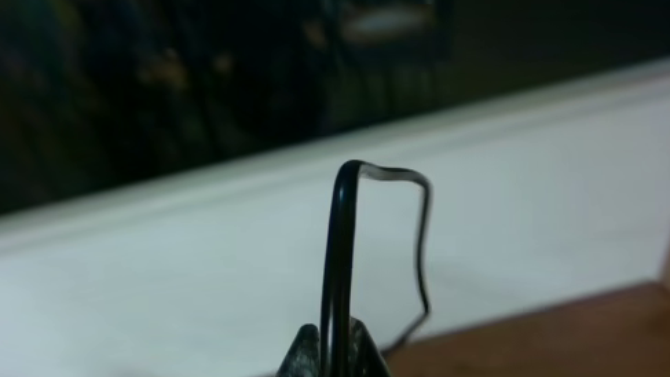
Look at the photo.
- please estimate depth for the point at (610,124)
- Roughly 25 inches from the viewpoint.
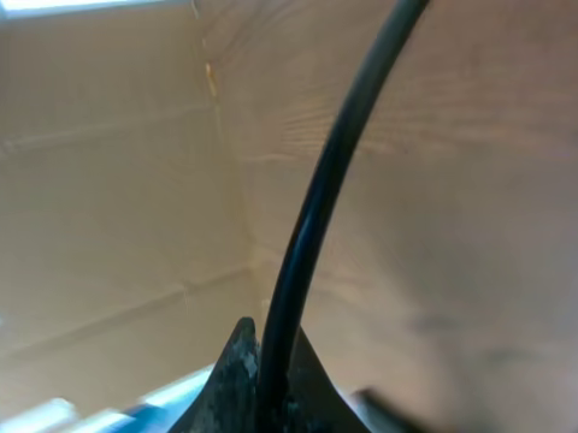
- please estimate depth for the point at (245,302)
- Roughly 37 inches from the viewpoint.
